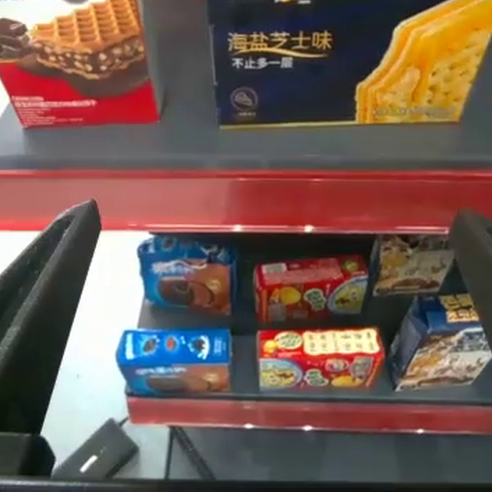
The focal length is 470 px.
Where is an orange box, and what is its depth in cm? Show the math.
Location: (311, 358)
Edges: (260, 360), (384, 357)
Size in the image = sqrt((384 - 260)^2 + (360 - 357)^2) = 124 px
Physical size ≈ 14.7 cm
Distance = focal length * physical size / size in the image = 470 * 14.7 / 124 = 55.7 cm
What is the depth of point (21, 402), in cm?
8.3
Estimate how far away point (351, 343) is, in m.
0.556
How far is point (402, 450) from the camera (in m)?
0.902
